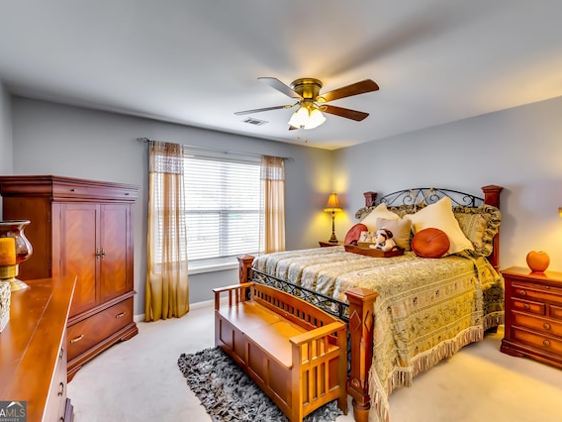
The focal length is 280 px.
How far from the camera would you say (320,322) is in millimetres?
2181

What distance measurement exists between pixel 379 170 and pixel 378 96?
1.96 m

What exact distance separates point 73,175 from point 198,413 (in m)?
2.71

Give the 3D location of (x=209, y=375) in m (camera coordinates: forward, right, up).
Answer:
(2.33, -0.60, -1.38)

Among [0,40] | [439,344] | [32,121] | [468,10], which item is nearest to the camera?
[468,10]

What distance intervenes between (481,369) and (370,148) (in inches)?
132

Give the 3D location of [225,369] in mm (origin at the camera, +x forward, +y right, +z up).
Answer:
(2391, -480, -1363)

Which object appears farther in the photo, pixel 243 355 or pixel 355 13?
pixel 243 355

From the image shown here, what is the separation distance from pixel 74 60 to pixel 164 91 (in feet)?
2.37

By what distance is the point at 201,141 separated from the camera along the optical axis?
3908mm

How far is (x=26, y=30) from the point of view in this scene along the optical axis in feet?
5.79

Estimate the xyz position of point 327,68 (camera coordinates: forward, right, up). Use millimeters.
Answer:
(2202, 364, 1122)

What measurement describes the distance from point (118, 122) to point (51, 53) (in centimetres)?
132

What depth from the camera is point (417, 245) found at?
3.09m

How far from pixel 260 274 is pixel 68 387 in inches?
71.3

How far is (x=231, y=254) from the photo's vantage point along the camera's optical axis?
429 centimetres

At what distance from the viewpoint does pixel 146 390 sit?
216 centimetres

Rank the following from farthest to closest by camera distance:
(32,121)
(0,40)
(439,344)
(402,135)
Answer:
(402,135) → (32,121) → (439,344) → (0,40)

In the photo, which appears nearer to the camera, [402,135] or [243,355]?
[243,355]

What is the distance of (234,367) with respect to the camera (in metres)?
2.43

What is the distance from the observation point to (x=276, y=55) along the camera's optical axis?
6.66 feet

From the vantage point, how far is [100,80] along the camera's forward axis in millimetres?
2455

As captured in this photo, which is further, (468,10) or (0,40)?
(0,40)
